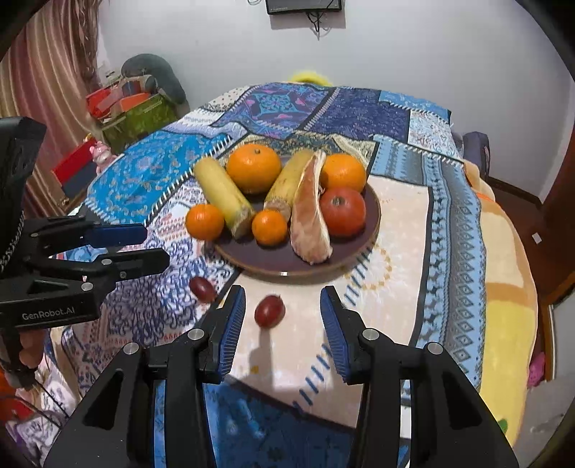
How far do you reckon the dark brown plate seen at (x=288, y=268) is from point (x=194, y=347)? Around 12.3 cm.
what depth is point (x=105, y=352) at 14.3 cm.
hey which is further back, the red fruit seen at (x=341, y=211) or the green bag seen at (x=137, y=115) The green bag sits farther back.
